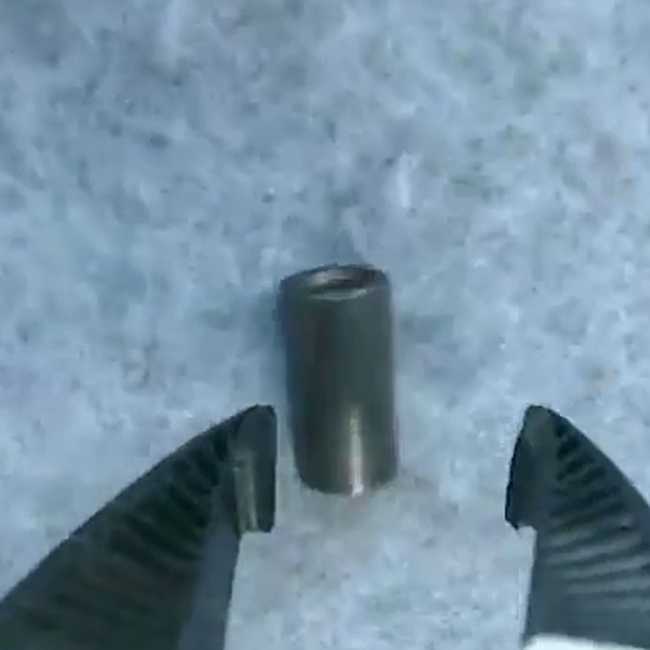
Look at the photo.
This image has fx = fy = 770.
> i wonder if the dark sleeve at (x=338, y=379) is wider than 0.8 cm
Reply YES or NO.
YES
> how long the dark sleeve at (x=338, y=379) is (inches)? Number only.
1.5
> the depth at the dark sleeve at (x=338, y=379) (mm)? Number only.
126
